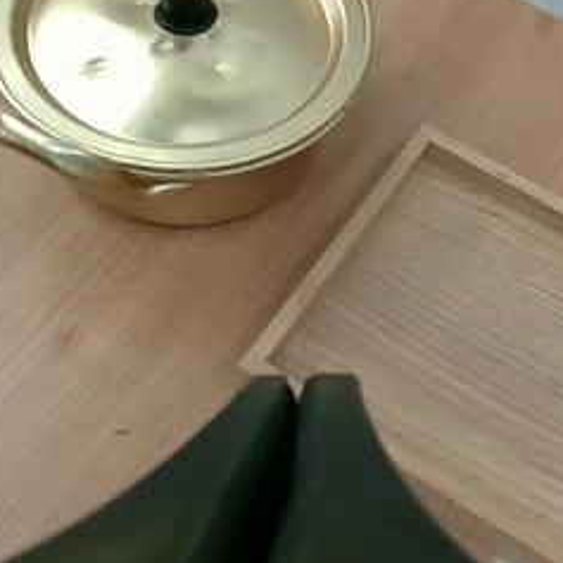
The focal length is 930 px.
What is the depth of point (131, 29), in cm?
40.2
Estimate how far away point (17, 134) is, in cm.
34.4
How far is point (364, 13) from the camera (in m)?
0.431
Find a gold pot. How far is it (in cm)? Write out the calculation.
Location: (176, 36)
Edge pixels: (2, 88), (369, 23)
Apparent size = √((369 - 2)² + (88 - 23)²) = 373 px
Real size ≈ 16.1 cm
Distance from the camera = focal length · real size / apparent size = 930 · 16.1 / 373 = 40.1 cm
